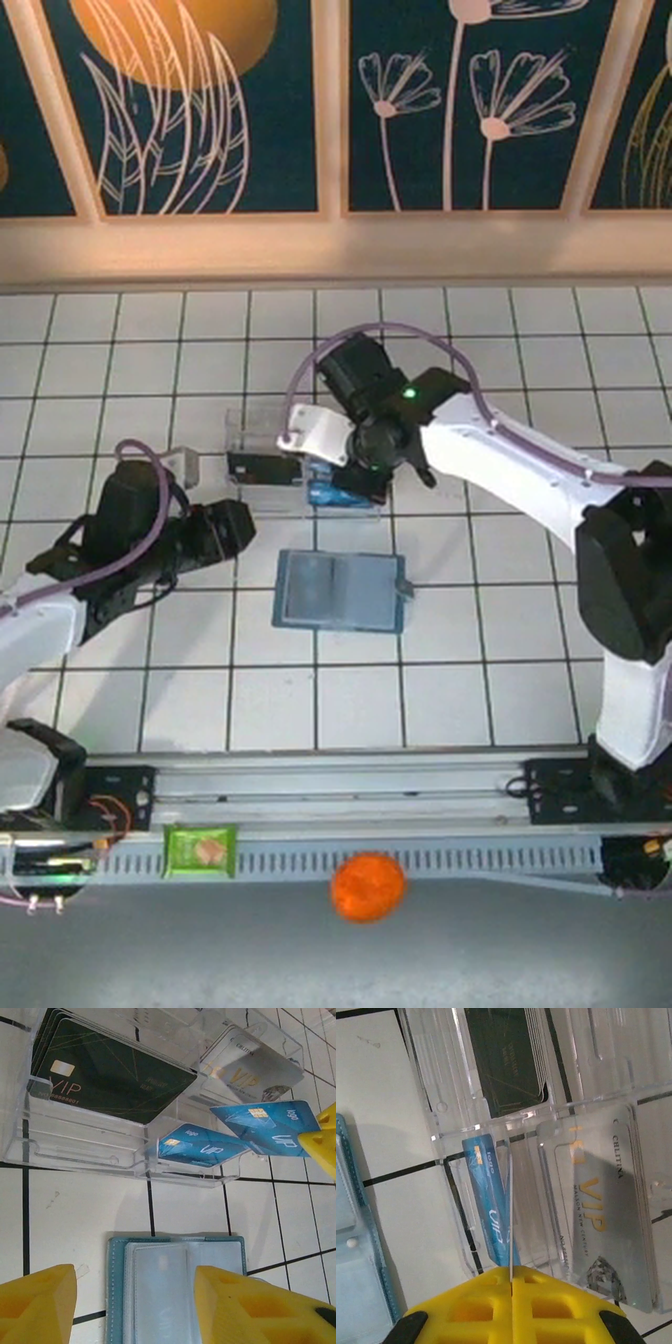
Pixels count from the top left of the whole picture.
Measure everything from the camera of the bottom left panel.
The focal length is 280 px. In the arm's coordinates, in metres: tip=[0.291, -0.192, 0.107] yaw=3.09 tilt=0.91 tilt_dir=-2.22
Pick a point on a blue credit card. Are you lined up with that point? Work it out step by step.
Blue credit card: at (264, 1126)
Spot straight below the gripper: (40, 1264)
Error right in the image ≈ 0.104 m
Error up in the image ≈ 0.084 m
Image right, in the arm's axes = (cos(yaw), sin(yaw)) = (cos(3.09), sin(3.09)) = (-0.999, 0.052)
Image up, in the arm's axes = (-sin(yaw), cos(yaw)) = (-0.052, -0.999)
Move = error right × image right + error up × image up = 0.104 × (-0.999, 0.052) + 0.084 × (-0.052, -0.999) = (-0.108, -0.079) m
Target = tip + move = (0.291, -0.192) + (-0.108, -0.079) = (0.183, -0.271) m
Distance to move = √((-0.108)² + (-0.079)²) = 0.134 m
Lined up (within 0.02 m)? 0.134 ≥ 0.02, so no
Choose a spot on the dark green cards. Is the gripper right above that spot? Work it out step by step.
Dark green cards: at (110, 1075)
Spot straight below the gripper: (40, 1264)
Error right in the image ≈ 0.012 m
Error up in the image ≈ 0.105 m
Image right, in the arm's axes = (cos(yaw), sin(yaw)) = (cos(3.09), sin(3.09)) = (-0.999, 0.052)
Image up, in the arm's axes = (-sin(yaw), cos(yaw)) = (-0.052, -0.999)
Move = error right × image right + error up × image up = 0.012 × (-0.999, 0.052) + 0.105 × (-0.052, -0.999) = (-0.017, -0.104) m
Target = tip + move = (0.291, -0.192) + (-0.017, -0.104) = (0.274, -0.296) m
Distance to move = √((-0.017)² + (-0.104)²) = 0.105 m
Lined up (within 0.02 m)? 0.105 ≥ 0.02, so no
